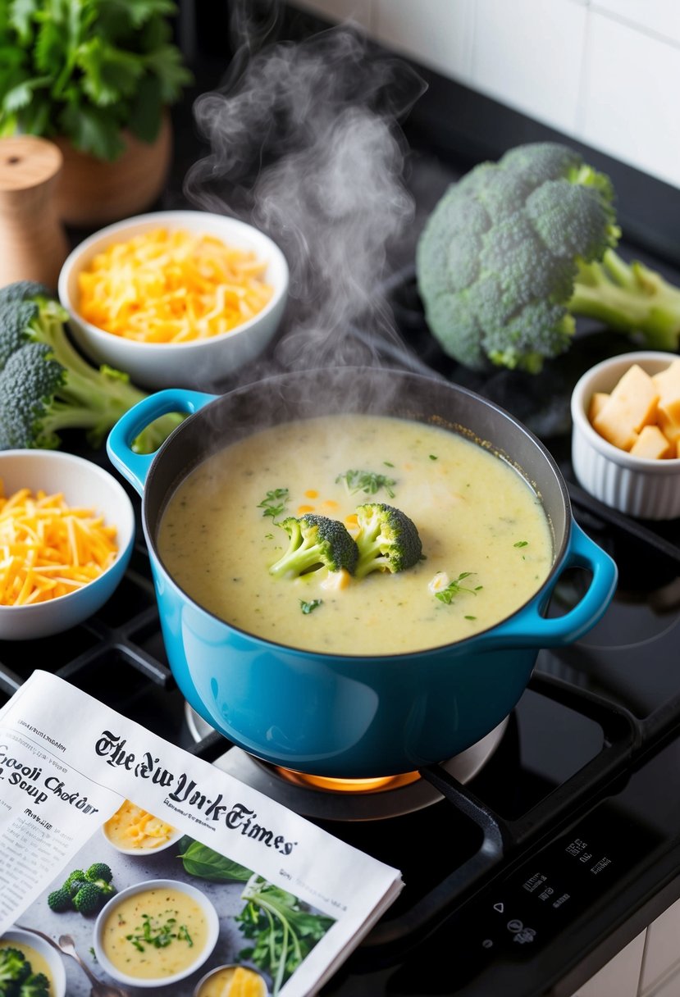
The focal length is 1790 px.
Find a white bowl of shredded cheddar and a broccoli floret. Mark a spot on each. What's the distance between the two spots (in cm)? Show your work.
White bowl of shredded cheddar: pixel (175, 297), depth ≈ 122.3 cm
Broccoli floret: pixel (315, 546), depth ≈ 96.6 cm
Offset in the image plane ≈ 19.2 cm
Depth offset = 122.3 − 96.6 = 25.7 cm
Straight-line distance = √(offset in the image plane² + depth offset²) = √(19.2² + 25.7²) = 32.1 cm
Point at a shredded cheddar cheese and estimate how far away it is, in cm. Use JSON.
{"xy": [171, 289], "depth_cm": 123.3}
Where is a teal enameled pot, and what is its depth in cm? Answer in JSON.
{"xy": [351, 687], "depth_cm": 87.8}
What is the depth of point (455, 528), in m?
1.009
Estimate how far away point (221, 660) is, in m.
0.902
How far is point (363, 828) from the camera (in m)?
0.966
